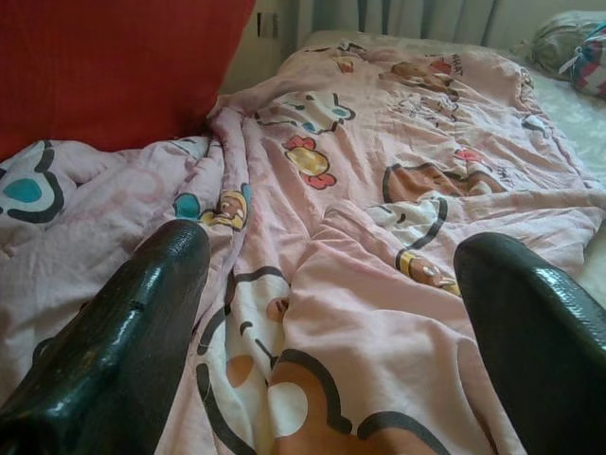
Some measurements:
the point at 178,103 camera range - 58 centimeters
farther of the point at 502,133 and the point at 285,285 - The point at 502,133
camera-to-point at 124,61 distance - 41 centimeters
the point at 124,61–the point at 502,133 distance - 69 centimeters
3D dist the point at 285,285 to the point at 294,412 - 13 centimeters
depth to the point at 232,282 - 38 centimeters
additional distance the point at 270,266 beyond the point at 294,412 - 12 centimeters
